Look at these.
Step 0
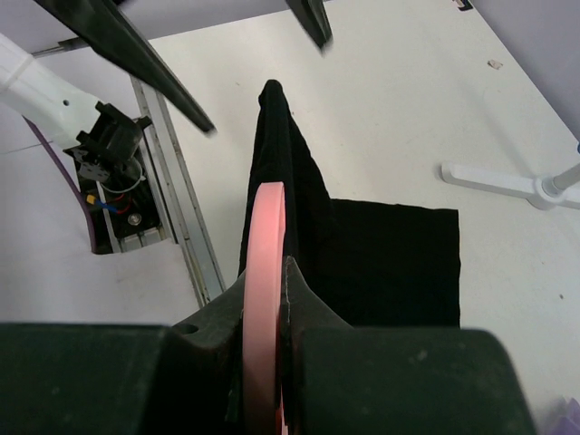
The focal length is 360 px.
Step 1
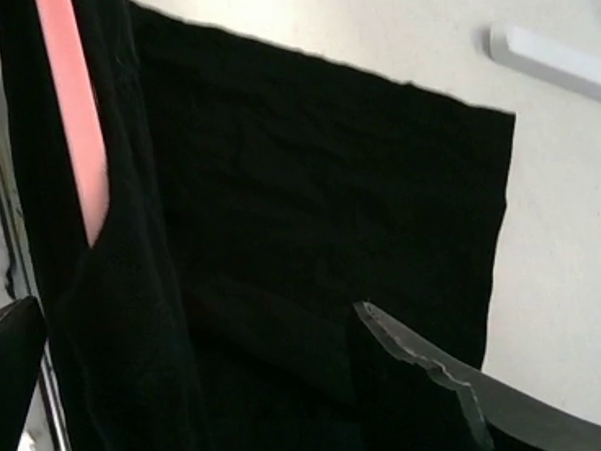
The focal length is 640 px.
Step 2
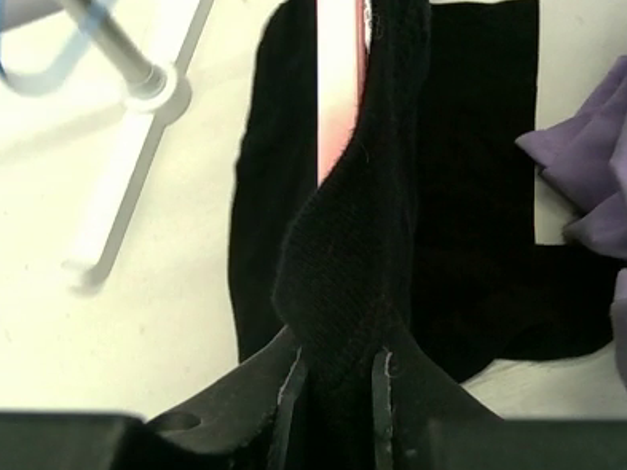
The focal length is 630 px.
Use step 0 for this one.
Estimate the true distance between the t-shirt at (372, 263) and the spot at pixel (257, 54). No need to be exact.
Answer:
roughly 0.46m
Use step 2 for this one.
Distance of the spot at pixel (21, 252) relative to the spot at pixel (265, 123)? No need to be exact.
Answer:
roughly 0.24m
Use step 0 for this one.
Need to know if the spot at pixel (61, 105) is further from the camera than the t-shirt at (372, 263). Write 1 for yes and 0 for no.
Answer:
0
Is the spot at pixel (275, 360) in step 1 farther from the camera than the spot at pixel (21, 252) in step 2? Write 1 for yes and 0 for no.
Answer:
0
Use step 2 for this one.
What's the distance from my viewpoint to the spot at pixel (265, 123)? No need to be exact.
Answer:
roughly 0.56m
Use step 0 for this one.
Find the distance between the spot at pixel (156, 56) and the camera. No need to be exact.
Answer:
roughly 0.14m
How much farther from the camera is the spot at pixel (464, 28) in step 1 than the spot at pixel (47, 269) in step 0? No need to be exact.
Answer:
0.11m
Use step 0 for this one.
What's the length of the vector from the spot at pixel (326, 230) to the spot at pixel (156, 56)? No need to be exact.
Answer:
roughly 0.42m
